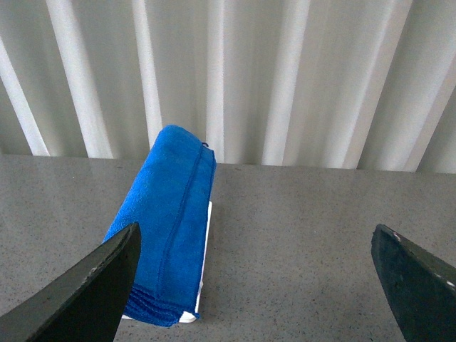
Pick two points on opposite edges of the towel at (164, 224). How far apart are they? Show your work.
Real size: about 10.8 cm
Edges: (114, 219), (208, 230)
Apparent size = sqrt((208 - 114)^2 + (230 - 219)^2) = 95 px
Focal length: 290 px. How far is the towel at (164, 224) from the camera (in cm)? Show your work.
Distance from the camera = focal length * real size / apparent size = 290 * 10.8 / 95 = 33.0 cm
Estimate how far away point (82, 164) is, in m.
0.677
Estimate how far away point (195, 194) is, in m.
0.381
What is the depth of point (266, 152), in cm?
70.4
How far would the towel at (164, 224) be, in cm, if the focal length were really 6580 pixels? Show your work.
Distance from the camera = focal length * real size / apparent size = 6580 * 10.8 / 95 = 748.0 cm
